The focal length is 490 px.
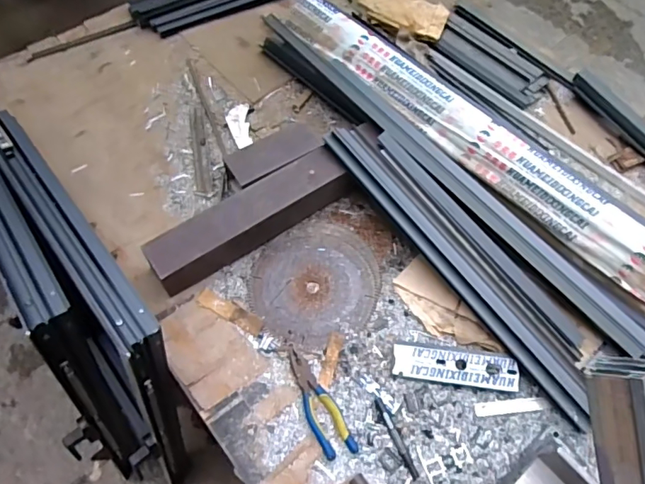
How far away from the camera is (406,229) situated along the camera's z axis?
90.4 cm

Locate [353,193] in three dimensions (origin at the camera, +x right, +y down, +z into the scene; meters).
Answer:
(0.066, -0.104, 1.042)

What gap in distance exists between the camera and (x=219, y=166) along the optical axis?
105.6cm

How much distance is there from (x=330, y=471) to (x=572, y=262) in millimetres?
565

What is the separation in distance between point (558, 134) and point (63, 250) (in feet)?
3.335

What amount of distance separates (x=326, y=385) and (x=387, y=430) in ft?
0.400

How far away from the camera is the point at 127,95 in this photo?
116.0cm

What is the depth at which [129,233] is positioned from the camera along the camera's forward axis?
96.6 cm

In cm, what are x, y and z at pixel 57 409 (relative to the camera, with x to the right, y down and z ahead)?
(-77.4, 48.8, 144.6)

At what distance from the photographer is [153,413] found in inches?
36.04

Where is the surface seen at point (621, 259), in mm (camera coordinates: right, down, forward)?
(519, 31, 850)

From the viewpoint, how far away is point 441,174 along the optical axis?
0.968 m

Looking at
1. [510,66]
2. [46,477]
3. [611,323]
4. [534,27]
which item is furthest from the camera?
[534,27]

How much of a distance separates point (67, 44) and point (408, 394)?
1142mm

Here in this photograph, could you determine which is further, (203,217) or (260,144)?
(260,144)

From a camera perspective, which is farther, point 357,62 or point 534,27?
point 534,27

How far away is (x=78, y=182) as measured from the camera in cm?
101.3

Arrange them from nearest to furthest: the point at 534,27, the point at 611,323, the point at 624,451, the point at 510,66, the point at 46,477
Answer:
the point at 624,451 → the point at 611,323 → the point at 510,66 → the point at 46,477 → the point at 534,27

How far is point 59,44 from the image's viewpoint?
1220mm

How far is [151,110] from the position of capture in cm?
114.3

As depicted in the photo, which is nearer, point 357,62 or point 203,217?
point 203,217

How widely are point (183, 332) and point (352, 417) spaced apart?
1.064ft

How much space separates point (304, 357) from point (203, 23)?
3.024 feet
